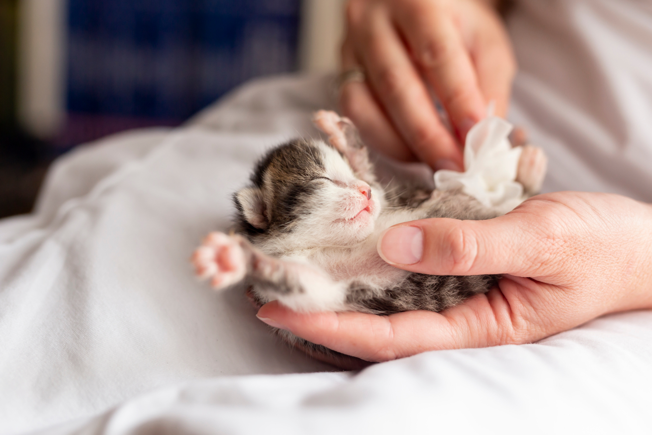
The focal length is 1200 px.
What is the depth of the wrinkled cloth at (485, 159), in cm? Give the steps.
Edges: (498, 117), (498, 214)
Physical size ≈ 3.8 cm
Size in the image = 214 - 117 = 97 px
Depth = focal length × physical size / size in the image = 1200 × 3.8 / 97 = 47.0 cm
